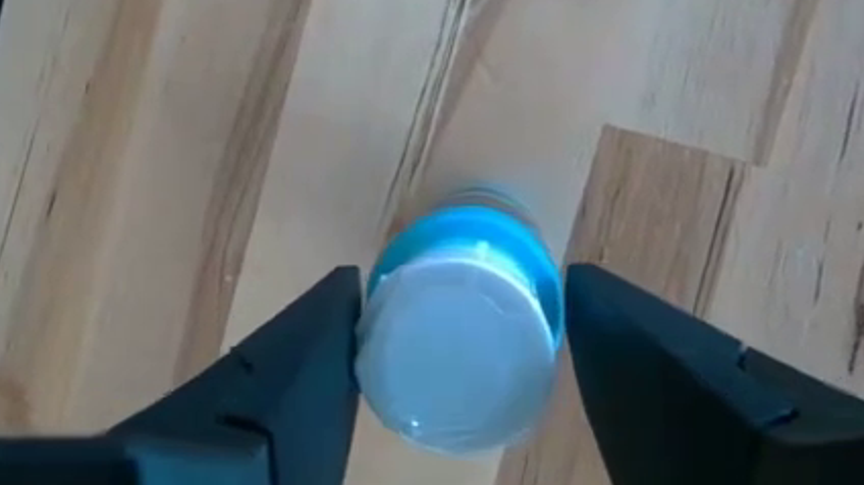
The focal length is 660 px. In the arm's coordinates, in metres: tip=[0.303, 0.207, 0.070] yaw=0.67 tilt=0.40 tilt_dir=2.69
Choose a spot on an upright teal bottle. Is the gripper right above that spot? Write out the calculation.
Upright teal bottle: at (459, 320)
Spot straight below the gripper: (476, 286)
Offset right in the picture ≈ -0.001 m
Offset up in the picture ≈ -0.001 m
Picture right, in the arm's axes = (cos(yaw), sin(yaw)) = (cos(0.67), sin(0.67)) = (0.784, 0.621)
Picture up, in the arm's axes = (-sin(yaw), cos(yaw)) = (-0.621, 0.784)
Move = offset right × picture right + offset up × picture up = -0.001 × (0.784, 0.621) + (-0.001) × (-0.621, 0.784) = (0.000, -0.001) m
New position = tip + move = (0.303, 0.207) + (0.000, -0.001) = (0.303, 0.206) m
Distance to move = √(0.000² + (-0.001)²) = 0.001 m
Lined up (within 0.02 m)? 0.001 < 0.02, so yes
